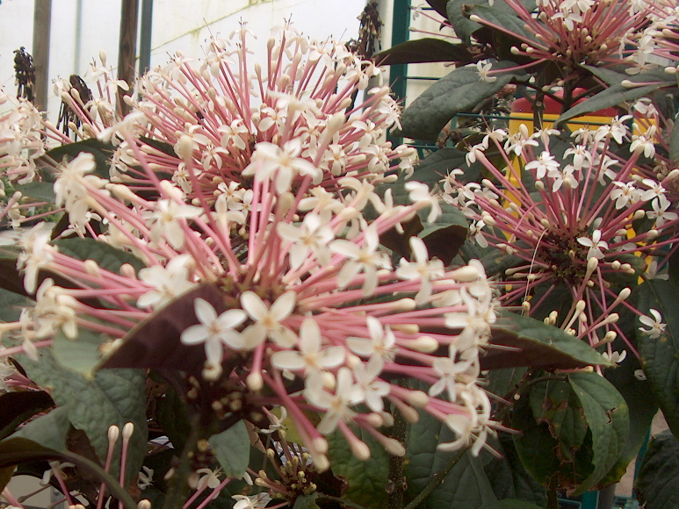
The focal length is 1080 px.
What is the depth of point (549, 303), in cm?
72.6
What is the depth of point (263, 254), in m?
0.42
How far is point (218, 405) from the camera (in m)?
0.41
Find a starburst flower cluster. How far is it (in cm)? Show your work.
Pixel: (275, 300)
Edges: (25, 240), (480, 346)
Size in pixels = sqrt((480 - 25)^2 + (346 - 240)^2) = 467 px
True size ≈ 17.8 cm
Depth = focal length * true size / size in pixels = 1080 * 17.8 / 467 = 41.2 cm
